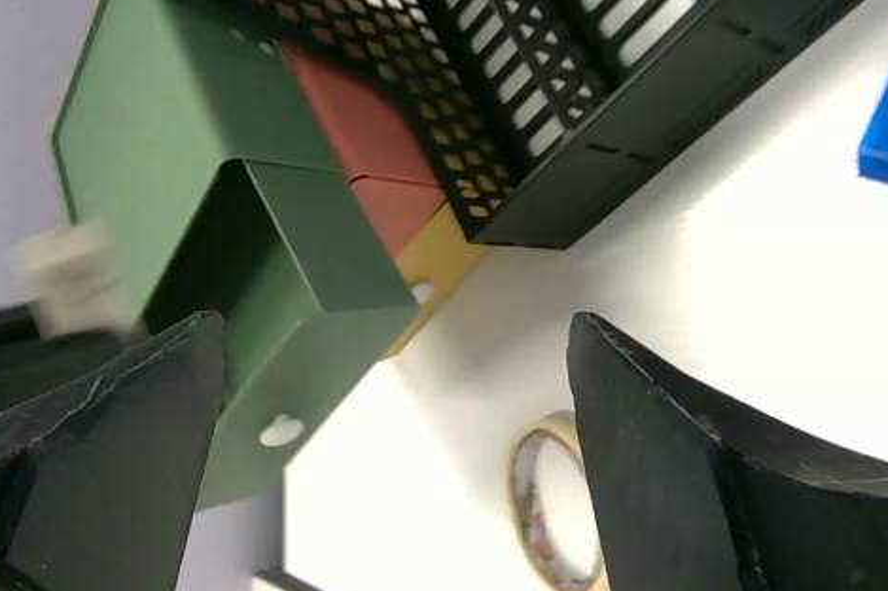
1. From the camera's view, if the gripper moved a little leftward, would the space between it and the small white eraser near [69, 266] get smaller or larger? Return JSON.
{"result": "smaller"}
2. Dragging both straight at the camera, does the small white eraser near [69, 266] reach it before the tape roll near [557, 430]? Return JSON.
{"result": "yes"}
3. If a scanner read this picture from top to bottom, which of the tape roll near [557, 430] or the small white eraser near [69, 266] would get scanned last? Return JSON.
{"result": "the tape roll"}
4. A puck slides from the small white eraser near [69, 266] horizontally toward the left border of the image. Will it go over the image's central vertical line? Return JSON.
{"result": "no"}
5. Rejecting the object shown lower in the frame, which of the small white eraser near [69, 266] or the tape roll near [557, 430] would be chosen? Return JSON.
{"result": "the small white eraser"}
